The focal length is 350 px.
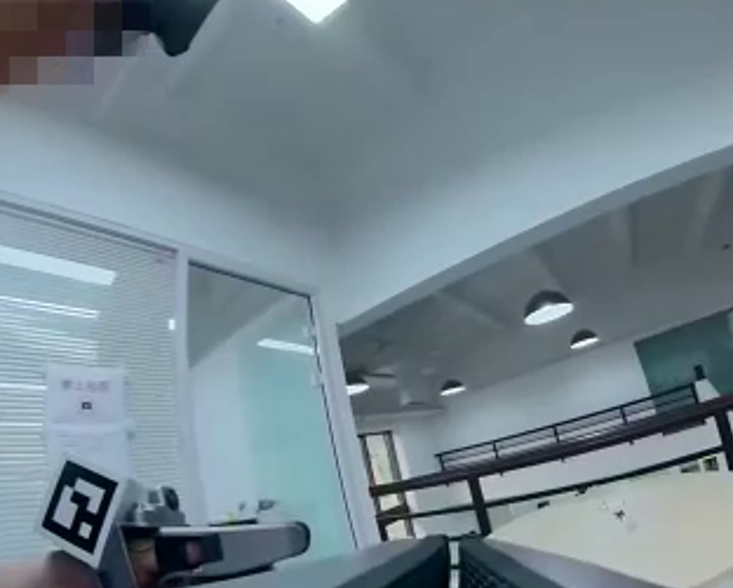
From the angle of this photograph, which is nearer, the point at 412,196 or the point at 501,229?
the point at 501,229

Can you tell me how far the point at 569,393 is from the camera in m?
6.04

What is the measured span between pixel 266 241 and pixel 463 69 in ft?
5.92

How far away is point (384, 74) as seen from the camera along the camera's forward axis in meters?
2.37

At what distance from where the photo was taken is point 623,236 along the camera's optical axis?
4658 millimetres

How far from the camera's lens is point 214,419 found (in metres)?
1.67

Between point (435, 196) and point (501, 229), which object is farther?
point (435, 196)

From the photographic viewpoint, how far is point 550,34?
2048 millimetres

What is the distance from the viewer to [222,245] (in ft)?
7.02

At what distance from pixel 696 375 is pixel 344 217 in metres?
6.73

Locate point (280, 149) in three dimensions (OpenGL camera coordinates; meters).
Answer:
(-0.695, 1.136, -2.838)

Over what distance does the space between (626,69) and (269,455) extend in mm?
3055

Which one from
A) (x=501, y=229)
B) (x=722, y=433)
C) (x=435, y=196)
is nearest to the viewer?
(x=722, y=433)

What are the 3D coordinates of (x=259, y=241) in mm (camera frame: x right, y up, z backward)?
(-690, 344, -2358)

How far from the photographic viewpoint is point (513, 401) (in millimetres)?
6761

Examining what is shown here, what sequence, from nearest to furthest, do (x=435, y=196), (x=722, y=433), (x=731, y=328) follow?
(x=722, y=433) → (x=435, y=196) → (x=731, y=328)

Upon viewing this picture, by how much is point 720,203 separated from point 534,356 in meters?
4.38

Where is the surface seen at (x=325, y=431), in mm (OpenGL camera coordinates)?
(-277, -836, -2122)

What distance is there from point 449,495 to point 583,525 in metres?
6.68

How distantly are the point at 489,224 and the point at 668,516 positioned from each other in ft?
5.54

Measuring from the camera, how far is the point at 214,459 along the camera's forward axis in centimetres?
156.3

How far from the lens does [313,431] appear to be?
206.2cm
